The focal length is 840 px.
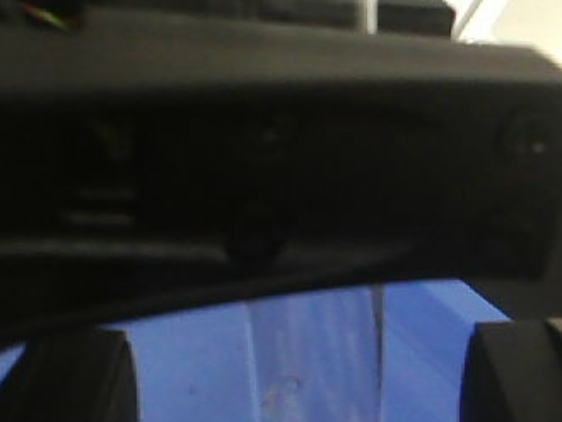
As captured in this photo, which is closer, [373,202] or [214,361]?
[373,202]

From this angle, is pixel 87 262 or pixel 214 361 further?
pixel 214 361

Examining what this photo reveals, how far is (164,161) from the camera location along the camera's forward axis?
0.233 ft

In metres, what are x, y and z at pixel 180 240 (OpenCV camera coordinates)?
(-0.009, 0.003, 0.076)

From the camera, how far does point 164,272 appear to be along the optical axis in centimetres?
7.8

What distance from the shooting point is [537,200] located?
3.19 inches

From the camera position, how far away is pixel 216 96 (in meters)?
0.07

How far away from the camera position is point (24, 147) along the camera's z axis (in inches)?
2.63

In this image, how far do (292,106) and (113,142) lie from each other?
0.049ft

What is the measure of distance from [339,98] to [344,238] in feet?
0.06

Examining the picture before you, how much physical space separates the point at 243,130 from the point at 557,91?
2.8 cm

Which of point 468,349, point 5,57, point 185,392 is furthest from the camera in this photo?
point 185,392

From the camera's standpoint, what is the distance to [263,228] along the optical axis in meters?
0.08

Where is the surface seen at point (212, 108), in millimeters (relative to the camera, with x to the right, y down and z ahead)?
(-6, -8, 70)

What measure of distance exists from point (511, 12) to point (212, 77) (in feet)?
1.31

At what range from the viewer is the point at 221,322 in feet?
1.33

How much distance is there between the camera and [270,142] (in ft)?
0.25

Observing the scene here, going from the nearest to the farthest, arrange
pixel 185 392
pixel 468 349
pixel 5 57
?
1. pixel 5 57
2. pixel 468 349
3. pixel 185 392

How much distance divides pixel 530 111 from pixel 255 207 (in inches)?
1.05

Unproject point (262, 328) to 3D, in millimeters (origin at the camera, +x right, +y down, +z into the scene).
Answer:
(-3, 17, 122)

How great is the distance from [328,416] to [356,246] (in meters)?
0.05

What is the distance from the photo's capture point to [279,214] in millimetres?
79

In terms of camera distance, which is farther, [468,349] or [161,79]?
[468,349]
